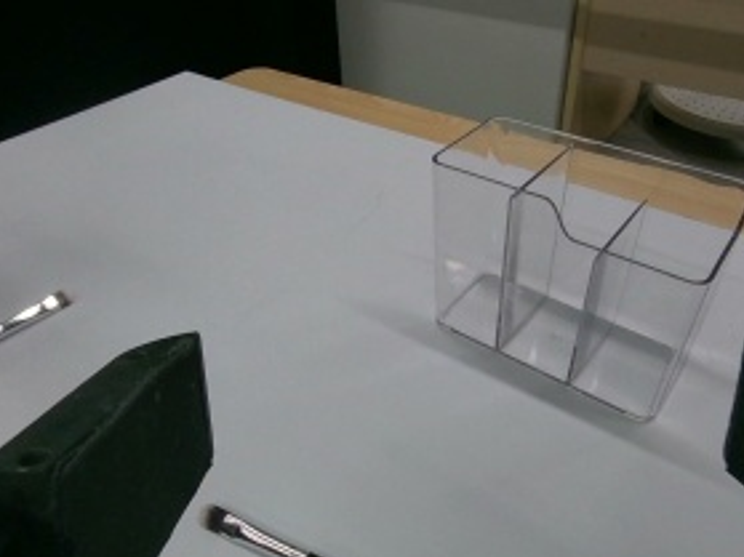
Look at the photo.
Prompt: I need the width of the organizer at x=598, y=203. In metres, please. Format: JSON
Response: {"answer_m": 0.124}

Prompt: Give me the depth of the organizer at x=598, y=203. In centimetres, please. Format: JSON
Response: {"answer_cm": 28.5}

